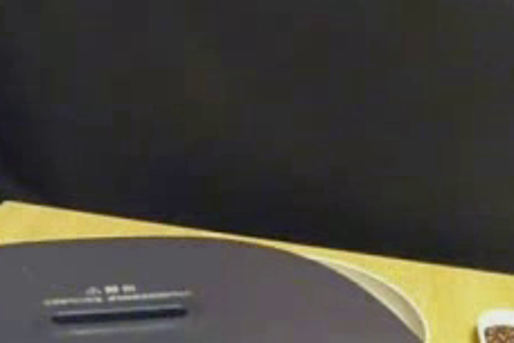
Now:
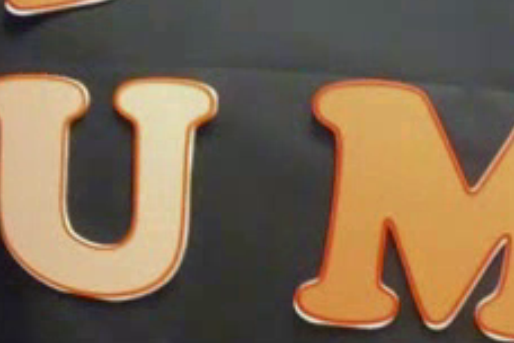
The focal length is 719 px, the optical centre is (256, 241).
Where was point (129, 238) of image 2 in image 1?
out of view
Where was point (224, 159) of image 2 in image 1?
out of view
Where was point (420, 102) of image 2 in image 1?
out of view
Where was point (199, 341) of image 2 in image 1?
out of view
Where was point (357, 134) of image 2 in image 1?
out of view
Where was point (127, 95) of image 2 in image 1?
out of view
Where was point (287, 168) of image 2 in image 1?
out of view
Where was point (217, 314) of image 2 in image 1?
out of view
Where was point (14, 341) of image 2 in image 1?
out of view
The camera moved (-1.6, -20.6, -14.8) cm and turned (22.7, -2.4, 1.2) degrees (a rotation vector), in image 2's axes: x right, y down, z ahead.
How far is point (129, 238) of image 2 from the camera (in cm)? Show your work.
Same point in image 1: out of view, so can't triangulate
Depth by eye ≈ 89.7 cm
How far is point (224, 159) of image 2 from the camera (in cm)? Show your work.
Same point in image 1: out of view, so can't triangulate
Depth by eye ≈ 85.1 cm
